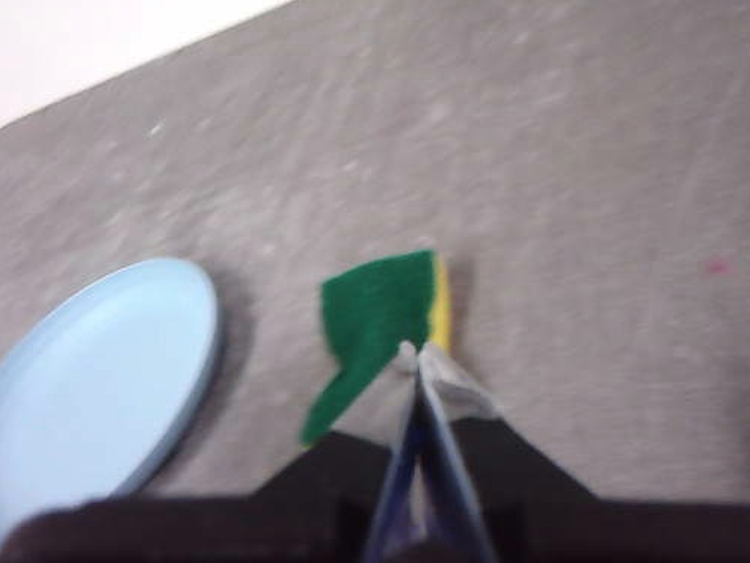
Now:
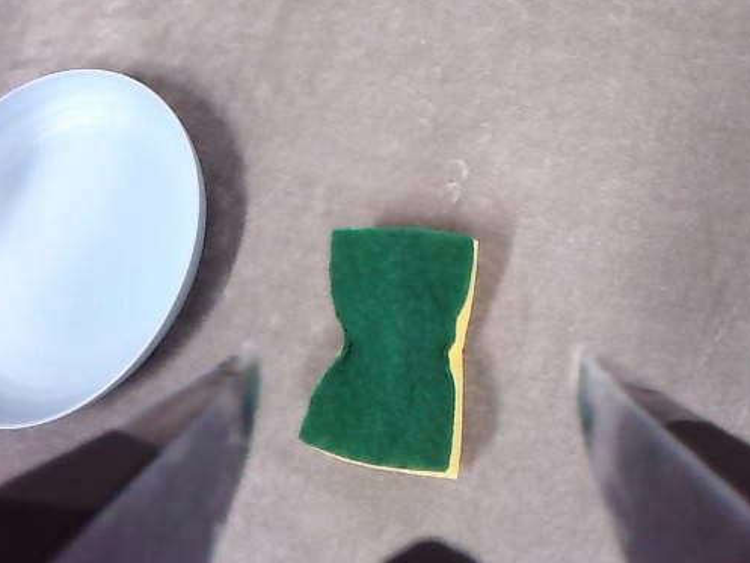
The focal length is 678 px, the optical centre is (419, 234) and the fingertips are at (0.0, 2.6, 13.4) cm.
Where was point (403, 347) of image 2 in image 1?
[385, 337]
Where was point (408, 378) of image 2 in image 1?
[389, 359]
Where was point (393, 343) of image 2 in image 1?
[373, 334]
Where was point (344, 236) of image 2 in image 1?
[331, 282]
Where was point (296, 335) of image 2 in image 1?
[298, 401]
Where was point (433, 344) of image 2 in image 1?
[411, 332]
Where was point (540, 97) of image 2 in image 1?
[477, 181]
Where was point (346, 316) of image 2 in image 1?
[334, 331]
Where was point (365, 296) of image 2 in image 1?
[349, 311]
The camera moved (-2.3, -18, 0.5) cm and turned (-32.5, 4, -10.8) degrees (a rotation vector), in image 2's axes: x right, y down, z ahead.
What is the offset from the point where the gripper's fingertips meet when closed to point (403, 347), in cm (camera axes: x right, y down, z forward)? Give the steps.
In image 1: (385, 337)
Lens distortion: small
Without the rotation = (385, 337) rotated by (32.5, -4, 10.8) degrees = (350, -79)
Parallax in y = -79 - 347 = -426 px
Pixels from centre = -79 - 234 = -313 px
Depth = (focal length · move down - pixels from centre · move ahead) / parallax = (678 · (-18) - (-313) · 0.5) / (-426) = (-12204 - (-156.5)) / (-426) = -12047.5 / (-426) = 28.3 cm
Right of the camera = (x - centre x) · depth / focal length = (403 - 419) · 28.3 / 678 = -0.7 cm
Down from the camera = (y - centre y) · depth / focal length = (347 - 234) · 28.3 / 678 = 4.7 cm
Offset = (right, down, depth) - fingertips = (-0.7, 4.7, 28.3) - (0.0, 2.6, 13.4) = (-0.7, 2.1, 14.9) cm
Is that point where the fingertips would close? no
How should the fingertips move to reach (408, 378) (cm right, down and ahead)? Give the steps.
In image 1: (389, 359)
Lens distortion: small
Without the rotation = (389, 359) rotated by (32.5, -4, 10.8) degrees = (351, -53)
Parallax in y = -53 - 378 = -431 px
Pixels from centre = -53 - 234 = -287 px
Depth = (focal length · move down - pixels from centre · move ahead) / parallax = (678 · (-18) - (-287) · 0.5) / (-431) = (-12204 - (-143.5)) / (-431) = -12060.5 / (-431) = 28.0 cm
Right of the camera = (x - centre x) · depth / focal length = (408 - 419) · 28.0 / 678 = -0.5 cm
Down from the camera = (y - centre y) · depth / focal length = (378 - 234) · 28.0 / 678 = 5.9 cm
Offset = (right, down, depth) - fingertips = (-0.5, 5.9, 28.0) - (0.0, 2.6, 13.4) = (-0.5, 3.3, 14.6) cm
Is that point where the fingertips would close? no
